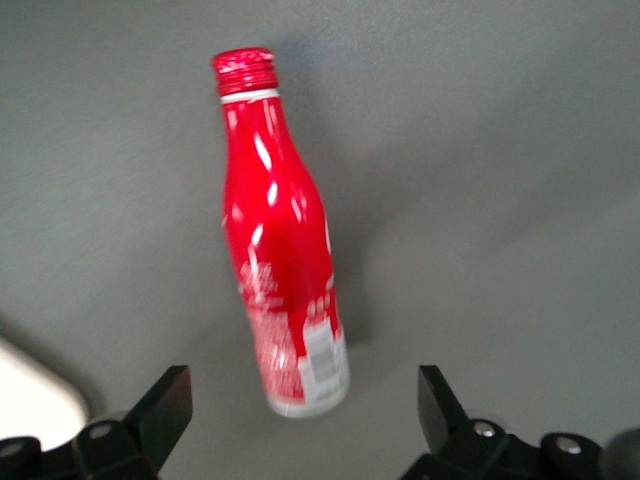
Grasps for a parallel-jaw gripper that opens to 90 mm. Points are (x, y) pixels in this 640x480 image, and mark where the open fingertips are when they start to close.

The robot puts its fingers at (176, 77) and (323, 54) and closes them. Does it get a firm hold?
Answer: No

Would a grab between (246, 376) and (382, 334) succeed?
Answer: No

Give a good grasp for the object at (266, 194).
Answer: [[213, 247], [348, 225]]

